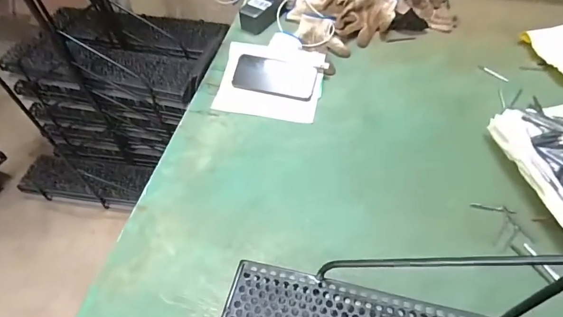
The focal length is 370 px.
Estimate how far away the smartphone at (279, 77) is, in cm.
74.0
